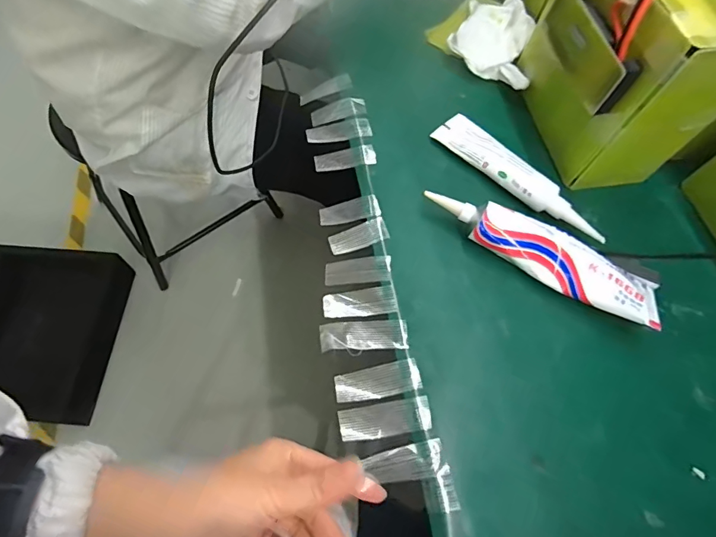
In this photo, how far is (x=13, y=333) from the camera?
993 mm

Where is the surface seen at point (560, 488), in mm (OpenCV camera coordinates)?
(124, 135, 302)

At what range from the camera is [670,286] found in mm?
354

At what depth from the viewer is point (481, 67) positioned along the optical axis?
0.41 m

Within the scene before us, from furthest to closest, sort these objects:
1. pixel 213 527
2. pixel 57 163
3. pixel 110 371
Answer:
pixel 57 163
pixel 110 371
pixel 213 527

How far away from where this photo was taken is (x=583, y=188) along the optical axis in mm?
385

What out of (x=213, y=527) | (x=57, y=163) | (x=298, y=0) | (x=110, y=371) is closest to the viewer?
(x=213, y=527)

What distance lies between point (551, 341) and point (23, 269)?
3.785ft

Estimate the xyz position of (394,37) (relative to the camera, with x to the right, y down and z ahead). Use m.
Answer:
(0.036, -0.240, 0.441)

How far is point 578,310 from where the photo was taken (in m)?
0.34

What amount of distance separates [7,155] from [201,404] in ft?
3.47

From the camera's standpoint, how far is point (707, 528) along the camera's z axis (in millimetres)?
298

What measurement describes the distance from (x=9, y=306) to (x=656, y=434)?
4.001 feet

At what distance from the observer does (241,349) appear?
1.05 m

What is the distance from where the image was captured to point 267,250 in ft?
3.63

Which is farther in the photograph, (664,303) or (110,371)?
(110,371)

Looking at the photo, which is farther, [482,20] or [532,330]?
[482,20]

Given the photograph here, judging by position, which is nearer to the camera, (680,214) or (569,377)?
(569,377)

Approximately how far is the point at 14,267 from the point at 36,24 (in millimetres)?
712

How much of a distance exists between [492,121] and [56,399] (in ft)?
3.14

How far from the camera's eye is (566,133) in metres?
0.37

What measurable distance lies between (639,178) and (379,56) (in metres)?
0.26

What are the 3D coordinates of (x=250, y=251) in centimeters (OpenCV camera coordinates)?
(-28.1, -4.7, 111.3)
